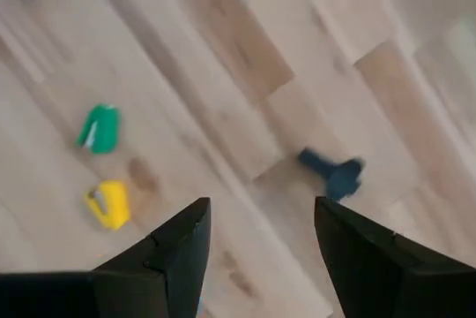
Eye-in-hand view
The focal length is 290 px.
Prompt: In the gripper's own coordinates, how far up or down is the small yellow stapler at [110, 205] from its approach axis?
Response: Down: 2.4in

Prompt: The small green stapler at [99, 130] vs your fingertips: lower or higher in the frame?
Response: Higher

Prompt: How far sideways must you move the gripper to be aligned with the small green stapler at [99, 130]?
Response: Left: 4.8in

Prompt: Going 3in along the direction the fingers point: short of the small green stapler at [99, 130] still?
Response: Yes

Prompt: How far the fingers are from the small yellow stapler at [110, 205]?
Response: Approximately 6.7in

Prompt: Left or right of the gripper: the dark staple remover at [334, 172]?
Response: Right

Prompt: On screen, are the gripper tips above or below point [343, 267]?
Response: Above

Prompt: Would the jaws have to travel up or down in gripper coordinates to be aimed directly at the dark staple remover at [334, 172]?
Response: Down

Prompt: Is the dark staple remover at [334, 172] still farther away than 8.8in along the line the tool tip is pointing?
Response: No

